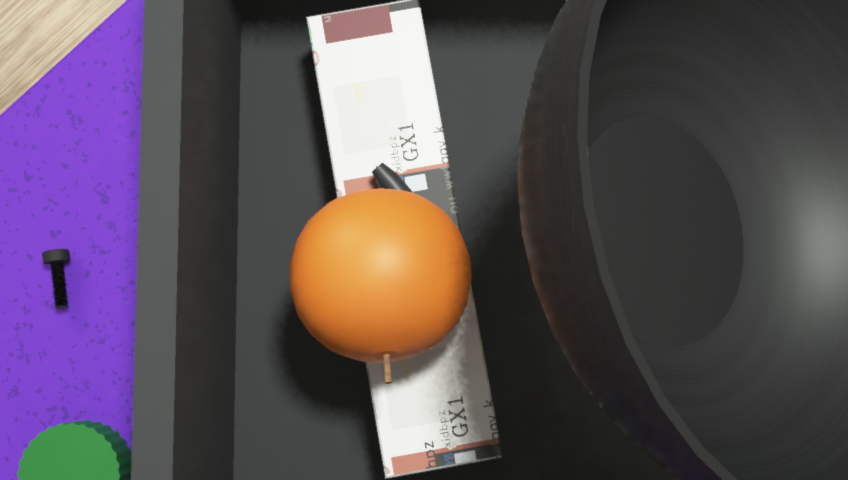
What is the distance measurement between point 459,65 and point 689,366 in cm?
18.5

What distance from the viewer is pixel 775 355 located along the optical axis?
0.385 m

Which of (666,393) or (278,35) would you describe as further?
(278,35)

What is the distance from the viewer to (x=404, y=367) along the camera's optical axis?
43.7 centimetres

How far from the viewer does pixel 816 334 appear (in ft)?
1.278

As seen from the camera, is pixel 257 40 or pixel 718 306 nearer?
pixel 718 306

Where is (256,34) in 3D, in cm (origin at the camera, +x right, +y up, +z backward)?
(-7.4, 9.1, -49.3)

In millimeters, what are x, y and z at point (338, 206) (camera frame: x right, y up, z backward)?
(-30, 12, -392)

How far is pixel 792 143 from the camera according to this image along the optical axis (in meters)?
0.402

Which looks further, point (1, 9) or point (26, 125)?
point (1, 9)

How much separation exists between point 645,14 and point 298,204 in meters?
0.185

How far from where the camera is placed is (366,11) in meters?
0.453

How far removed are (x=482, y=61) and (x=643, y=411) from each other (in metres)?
0.251

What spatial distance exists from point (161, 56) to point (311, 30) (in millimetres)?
94

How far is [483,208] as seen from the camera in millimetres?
484

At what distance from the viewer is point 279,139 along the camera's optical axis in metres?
0.488

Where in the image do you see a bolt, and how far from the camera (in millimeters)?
(58, 274), 476 millimeters

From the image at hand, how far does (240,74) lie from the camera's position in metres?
0.491
